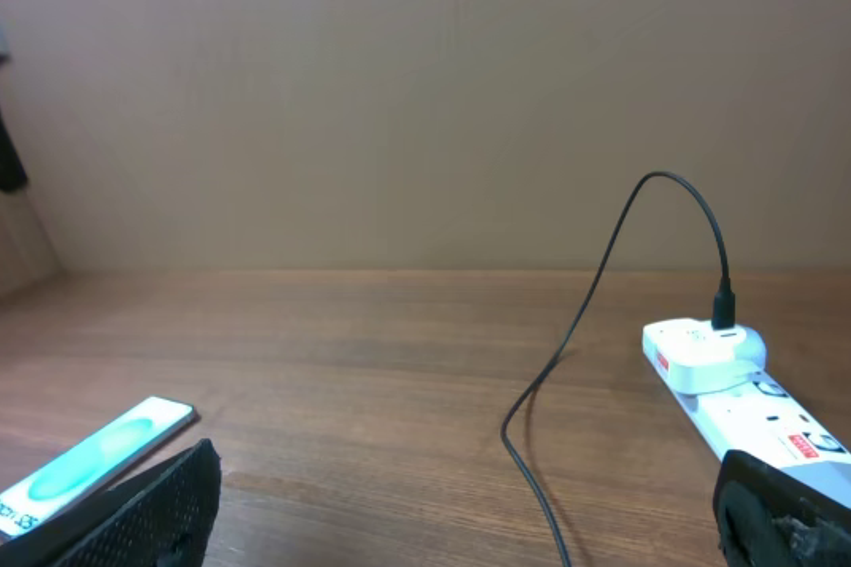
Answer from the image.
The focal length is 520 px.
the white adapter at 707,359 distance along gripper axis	0.220 metres
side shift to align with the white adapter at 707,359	Right 0.158 metres
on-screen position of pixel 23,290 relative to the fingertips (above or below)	Above
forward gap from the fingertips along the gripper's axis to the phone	0.245 metres
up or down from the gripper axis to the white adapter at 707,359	Down
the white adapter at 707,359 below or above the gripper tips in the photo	Above
